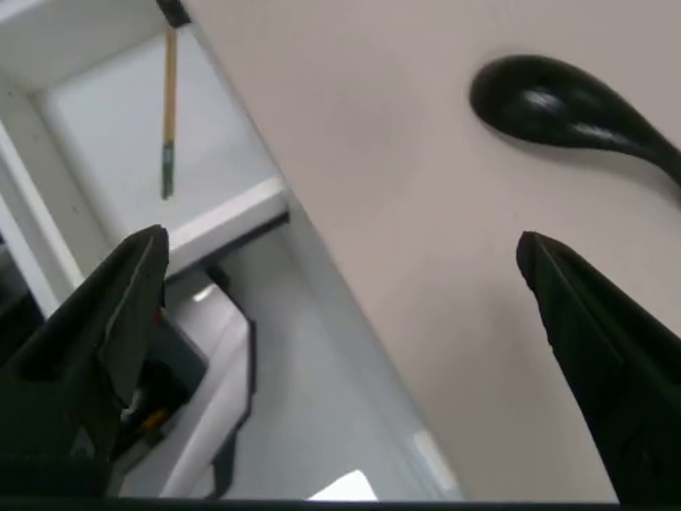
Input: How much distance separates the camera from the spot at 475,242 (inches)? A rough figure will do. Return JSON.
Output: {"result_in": 8}
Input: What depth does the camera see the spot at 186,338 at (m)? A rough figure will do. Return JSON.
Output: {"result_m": 0.78}
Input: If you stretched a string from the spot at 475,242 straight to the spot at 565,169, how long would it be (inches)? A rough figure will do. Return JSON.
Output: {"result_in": 2}
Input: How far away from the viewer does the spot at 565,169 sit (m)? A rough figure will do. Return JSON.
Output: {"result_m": 0.20}
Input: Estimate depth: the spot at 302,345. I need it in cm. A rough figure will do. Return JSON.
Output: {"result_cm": 93}
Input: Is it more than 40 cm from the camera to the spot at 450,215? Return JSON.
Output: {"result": false}
